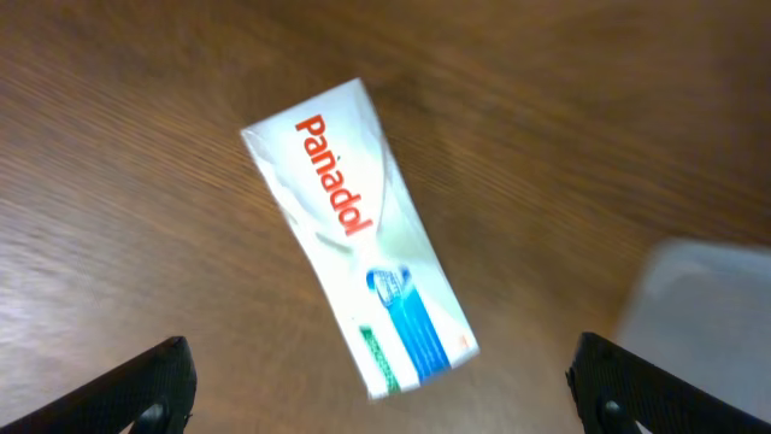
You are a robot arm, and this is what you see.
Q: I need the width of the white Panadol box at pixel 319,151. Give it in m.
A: 0.045 m.
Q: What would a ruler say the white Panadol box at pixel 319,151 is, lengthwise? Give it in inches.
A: 4.7 in.
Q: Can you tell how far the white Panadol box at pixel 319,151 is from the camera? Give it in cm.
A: 14.9 cm.
